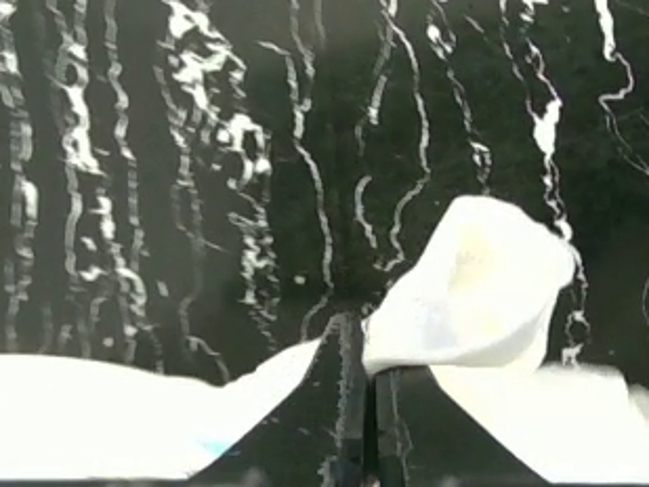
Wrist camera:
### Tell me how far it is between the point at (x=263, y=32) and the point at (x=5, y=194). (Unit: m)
Approx. 0.239 meters

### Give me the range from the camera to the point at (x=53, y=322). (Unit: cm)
Approx. 58.7 centimeters

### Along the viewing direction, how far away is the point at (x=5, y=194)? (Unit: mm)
Approx. 609 millimeters

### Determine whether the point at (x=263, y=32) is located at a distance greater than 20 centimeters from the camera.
Yep

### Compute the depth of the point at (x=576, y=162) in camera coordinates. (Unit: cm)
Approx. 41.5 centimeters

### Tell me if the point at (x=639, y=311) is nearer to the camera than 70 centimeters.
Yep

